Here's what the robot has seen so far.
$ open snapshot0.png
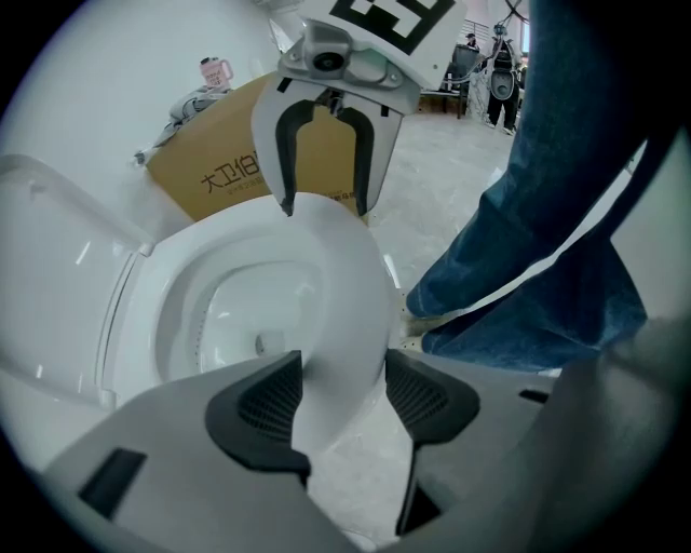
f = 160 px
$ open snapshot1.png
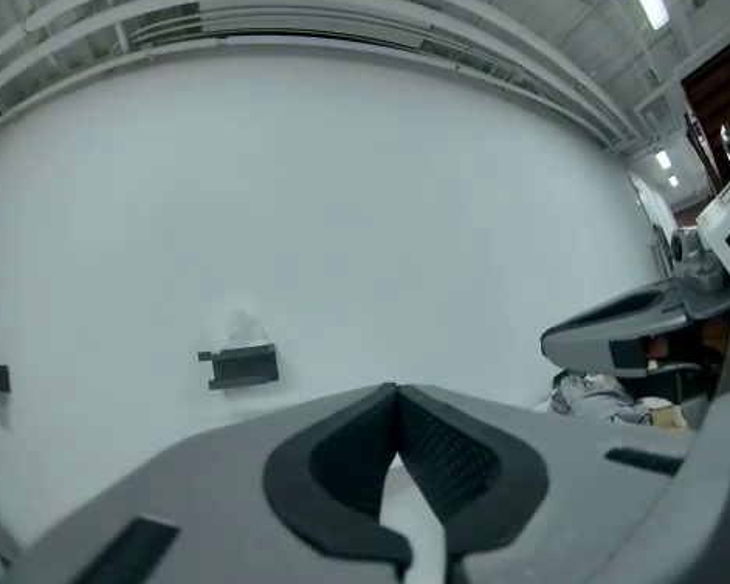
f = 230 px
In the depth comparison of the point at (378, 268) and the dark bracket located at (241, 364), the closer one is the dark bracket located at (241, 364).
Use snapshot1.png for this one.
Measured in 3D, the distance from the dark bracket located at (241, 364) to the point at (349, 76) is 54 inches.
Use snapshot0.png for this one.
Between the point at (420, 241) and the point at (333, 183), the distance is 17 inches.
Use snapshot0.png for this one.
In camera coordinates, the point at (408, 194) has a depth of 32 inches.
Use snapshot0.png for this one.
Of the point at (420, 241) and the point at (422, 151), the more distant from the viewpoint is the point at (422, 151).
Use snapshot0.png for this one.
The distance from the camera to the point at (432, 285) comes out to 15 inches.
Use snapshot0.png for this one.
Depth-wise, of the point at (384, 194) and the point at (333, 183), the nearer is the point at (333, 183).
